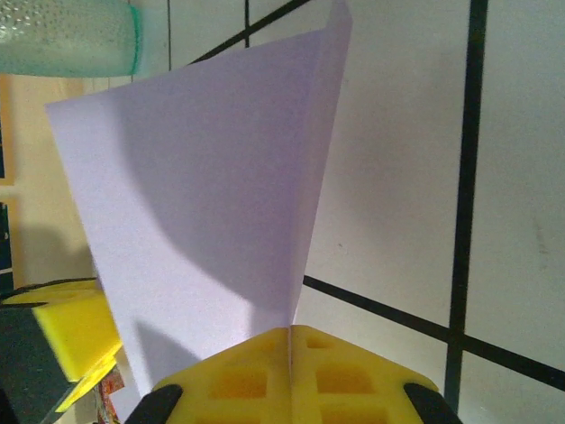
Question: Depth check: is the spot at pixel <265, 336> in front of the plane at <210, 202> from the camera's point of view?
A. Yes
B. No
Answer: A

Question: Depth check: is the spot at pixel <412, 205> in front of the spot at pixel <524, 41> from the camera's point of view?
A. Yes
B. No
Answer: B

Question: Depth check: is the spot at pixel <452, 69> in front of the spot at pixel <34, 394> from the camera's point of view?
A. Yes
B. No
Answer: A

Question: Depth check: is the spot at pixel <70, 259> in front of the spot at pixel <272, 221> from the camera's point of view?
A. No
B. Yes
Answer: A

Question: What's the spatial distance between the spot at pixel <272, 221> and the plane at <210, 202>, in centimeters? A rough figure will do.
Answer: 2 cm.

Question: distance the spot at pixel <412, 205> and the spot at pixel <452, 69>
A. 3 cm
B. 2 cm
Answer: A

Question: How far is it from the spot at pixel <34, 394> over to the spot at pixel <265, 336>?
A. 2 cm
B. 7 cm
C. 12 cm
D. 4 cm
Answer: C

